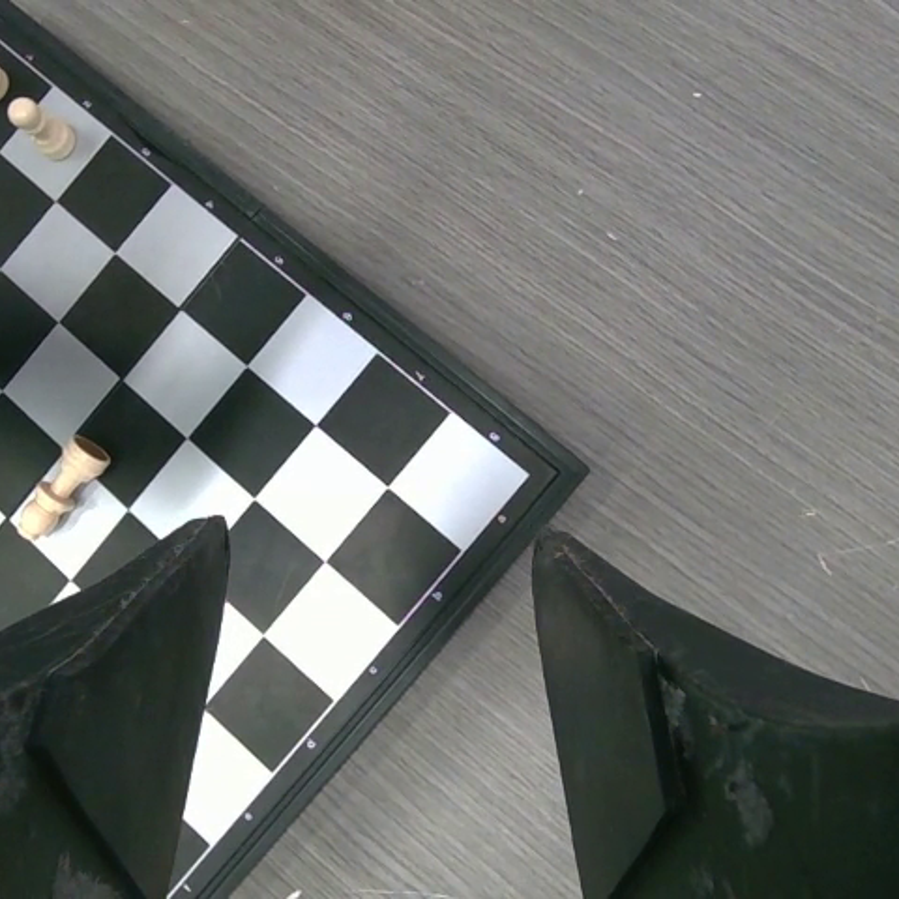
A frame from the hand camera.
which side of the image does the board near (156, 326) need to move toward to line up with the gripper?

Right

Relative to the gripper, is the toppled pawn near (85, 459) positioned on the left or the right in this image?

Left

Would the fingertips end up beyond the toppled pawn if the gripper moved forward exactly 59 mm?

No

